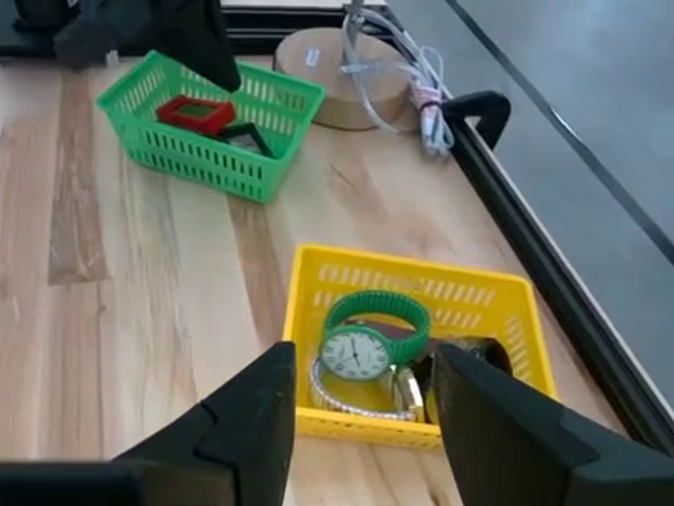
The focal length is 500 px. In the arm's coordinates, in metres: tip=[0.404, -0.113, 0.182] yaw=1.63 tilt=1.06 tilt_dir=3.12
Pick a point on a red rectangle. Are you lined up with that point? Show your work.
Red rectangle: pixel (193, 112)
Going straight down, the gripper lands: below the image
Offset right in the image ≈ -0.097 m
Offset up in the image ≈ 0.326 m
Image right, in the arm's axes = (cos(yaw), sin(yaw)) = (cos(1.63), sin(1.63)) = (-0.059, 0.998)
Image up, in the arm's axes = (-sin(yaw), cos(yaw)) = (-0.998, -0.059)
Move = offset right × image right + offset up × image up = -0.097 × (-0.059, 0.998) + 0.326 × (-0.998, -0.059) = (-0.320, -0.116) m
Goal = tip + move = (0.404, -0.113) + (-0.320, -0.116) = (0.084, -0.229) m
Distance to move = √((-0.320)² + (-0.116)²) = 0.340 m
Lined up (within 0.02 m)? 0.340 ≥ 0.02, so no
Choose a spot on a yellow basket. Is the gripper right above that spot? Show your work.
Yellow basket: pixel (418, 292)
Going straight down, the gripper lands: below the image
Offset right in the image ≈ 0.079 m
Offset up in the image ≈ 0.152 m
Image right, in the arm's axes = (cos(yaw), sin(yaw)) = (cos(1.63), sin(1.63)) = (-0.059, 0.998)
Image up, in the arm's axes = (-sin(yaw), cos(yaw)) = (-0.998, -0.059)
Move = offset right × image right + offset up × image up = 0.079 × (-0.059, 0.998) + 0.152 × (-0.998, -0.059) = (-0.156, 0.070) m
Goal = tip + move = (0.404, -0.113) + (-0.156, 0.070) = (0.248, -0.043) m
Distance to move = √((-0.156)² + 0.070²) = 0.171 m
Lined up (within 0.02 m)? 0.171 ≥ 0.02, so no
